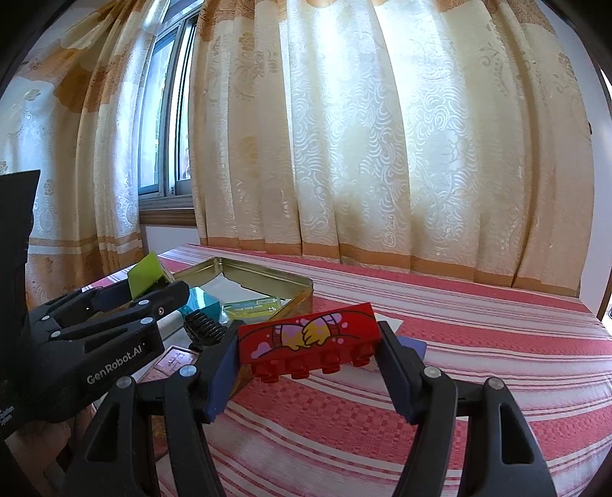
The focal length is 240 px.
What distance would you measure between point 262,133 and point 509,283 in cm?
65.0

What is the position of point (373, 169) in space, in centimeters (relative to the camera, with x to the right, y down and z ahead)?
(12.5, -18.0, 41.5)

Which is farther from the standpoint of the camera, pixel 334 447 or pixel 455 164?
pixel 455 164

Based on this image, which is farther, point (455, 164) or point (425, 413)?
point (455, 164)

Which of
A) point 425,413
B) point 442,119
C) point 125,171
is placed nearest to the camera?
point 425,413

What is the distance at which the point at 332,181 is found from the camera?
499 mm

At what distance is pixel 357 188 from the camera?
46.6cm

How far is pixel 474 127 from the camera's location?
30.6 cm

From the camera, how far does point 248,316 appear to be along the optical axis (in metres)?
0.258

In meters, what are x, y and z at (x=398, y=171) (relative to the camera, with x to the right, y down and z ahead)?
(0.168, -0.172, 0.394)

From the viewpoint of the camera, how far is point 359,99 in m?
0.381

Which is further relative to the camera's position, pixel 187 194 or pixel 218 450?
pixel 187 194

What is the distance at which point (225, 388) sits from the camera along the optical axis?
0.260ft

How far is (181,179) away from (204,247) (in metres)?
0.433

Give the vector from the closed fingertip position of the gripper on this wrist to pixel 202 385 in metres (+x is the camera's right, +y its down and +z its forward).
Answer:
(-0.038, 0.006, -0.061)

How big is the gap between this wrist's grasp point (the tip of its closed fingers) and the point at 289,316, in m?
0.131

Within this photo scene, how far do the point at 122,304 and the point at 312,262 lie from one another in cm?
41.5

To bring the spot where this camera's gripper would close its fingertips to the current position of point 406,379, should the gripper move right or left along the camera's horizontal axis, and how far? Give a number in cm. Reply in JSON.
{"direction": "right", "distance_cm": 3.3}

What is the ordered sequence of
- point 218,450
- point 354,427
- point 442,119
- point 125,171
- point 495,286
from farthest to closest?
point 125,171 > point 495,286 > point 442,119 > point 354,427 > point 218,450

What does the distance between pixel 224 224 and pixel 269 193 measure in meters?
0.170

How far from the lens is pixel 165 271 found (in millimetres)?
152

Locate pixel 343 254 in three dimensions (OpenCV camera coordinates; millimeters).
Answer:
(79, -22, 528)

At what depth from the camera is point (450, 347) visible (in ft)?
0.793

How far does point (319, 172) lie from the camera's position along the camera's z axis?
1.473 feet

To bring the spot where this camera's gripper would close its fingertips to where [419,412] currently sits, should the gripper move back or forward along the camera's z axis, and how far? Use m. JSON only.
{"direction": "back", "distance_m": 0.070}

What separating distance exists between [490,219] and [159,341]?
0.537m

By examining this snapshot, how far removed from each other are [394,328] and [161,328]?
10.88 inches
